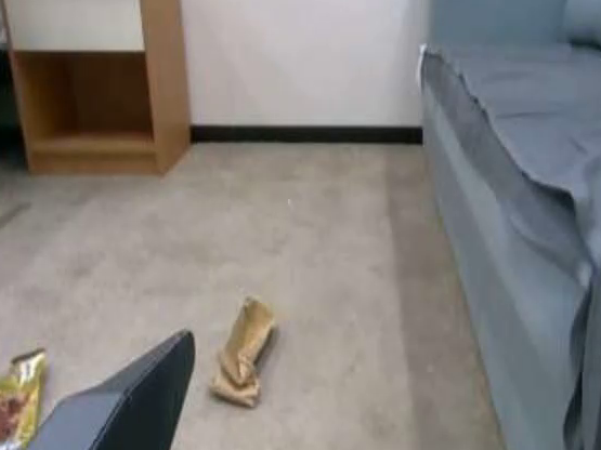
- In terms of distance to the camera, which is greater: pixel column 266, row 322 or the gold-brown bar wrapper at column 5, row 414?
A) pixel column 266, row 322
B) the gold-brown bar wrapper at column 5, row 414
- A)
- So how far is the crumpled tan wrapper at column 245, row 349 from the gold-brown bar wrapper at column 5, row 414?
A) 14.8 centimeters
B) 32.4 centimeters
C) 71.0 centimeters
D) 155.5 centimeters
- B)
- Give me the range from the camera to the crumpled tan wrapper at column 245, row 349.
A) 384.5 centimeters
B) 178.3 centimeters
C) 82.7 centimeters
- C)
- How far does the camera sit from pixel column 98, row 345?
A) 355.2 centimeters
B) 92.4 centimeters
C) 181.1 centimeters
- B)
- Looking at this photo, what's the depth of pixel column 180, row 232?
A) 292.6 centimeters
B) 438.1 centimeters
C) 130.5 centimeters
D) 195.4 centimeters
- C)
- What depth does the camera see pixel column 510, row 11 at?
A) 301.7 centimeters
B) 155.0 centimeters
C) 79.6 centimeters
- B)
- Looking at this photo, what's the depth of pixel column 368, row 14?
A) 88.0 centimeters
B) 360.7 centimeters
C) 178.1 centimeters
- C)
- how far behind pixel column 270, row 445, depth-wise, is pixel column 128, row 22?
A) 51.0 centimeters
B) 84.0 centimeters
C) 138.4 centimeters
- B)
